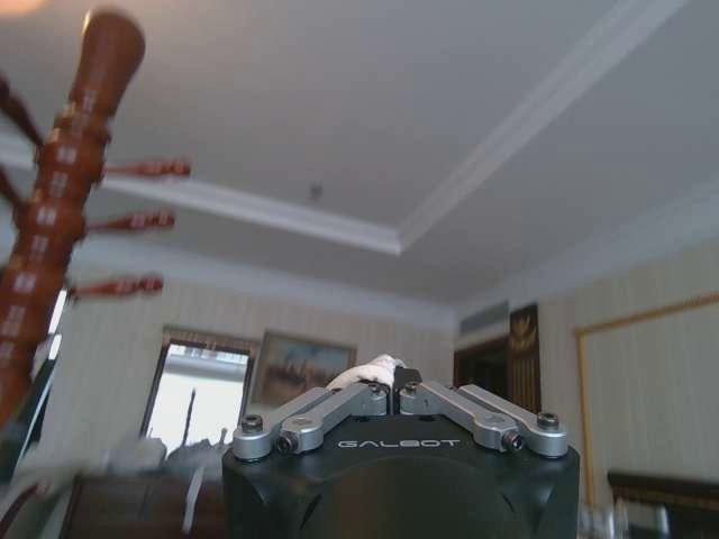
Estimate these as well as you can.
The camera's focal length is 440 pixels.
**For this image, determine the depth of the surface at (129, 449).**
~9.3 ft

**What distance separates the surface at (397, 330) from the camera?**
~13.4 ft

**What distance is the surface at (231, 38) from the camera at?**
~5.6 ft

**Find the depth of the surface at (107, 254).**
~11.4 ft

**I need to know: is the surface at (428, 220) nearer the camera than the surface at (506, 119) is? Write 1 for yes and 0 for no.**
0

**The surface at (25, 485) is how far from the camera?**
~7.6 ft

